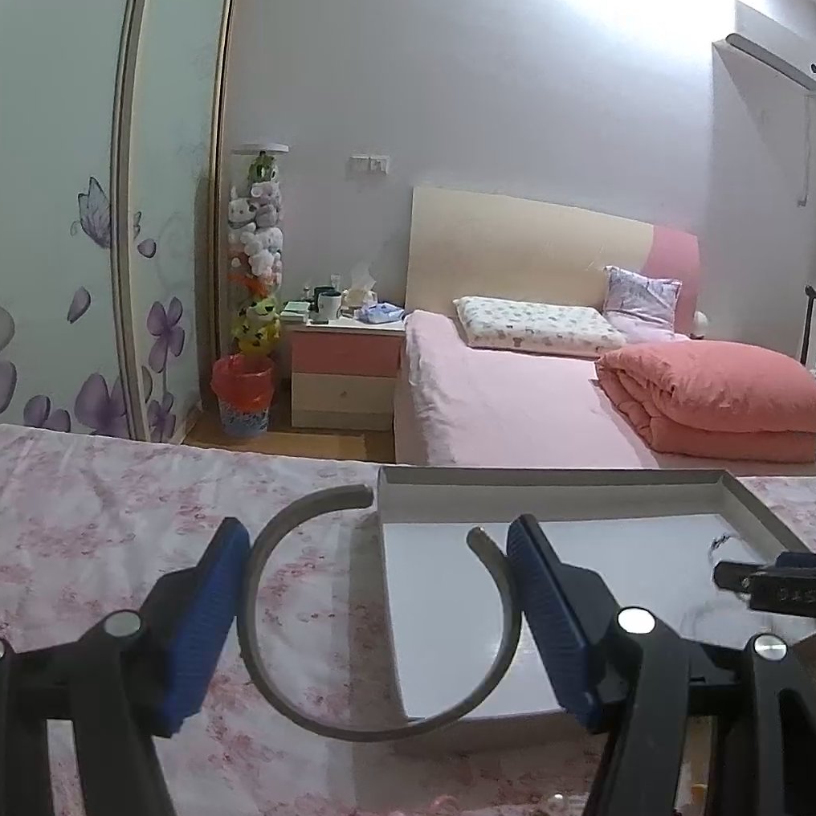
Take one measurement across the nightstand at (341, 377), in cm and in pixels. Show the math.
Actual size ≈ 45.9 cm
Opposite edges: (339, 428), (344, 318)
Size in pixels = √((344 - 339)² + (428 - 318)²) = 110 px
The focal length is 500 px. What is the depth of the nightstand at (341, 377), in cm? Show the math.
Distance = focal length · actual size / size in pixels = 500 · 45.9 / 110 = 208.6 cm
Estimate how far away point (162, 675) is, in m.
0.065
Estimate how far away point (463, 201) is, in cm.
200.0
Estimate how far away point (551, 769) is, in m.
0.171
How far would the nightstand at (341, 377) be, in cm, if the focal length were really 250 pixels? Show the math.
Distance = focal length · actual size / size in pixels = 250 · 45.9 / 110 = 104.3 cm
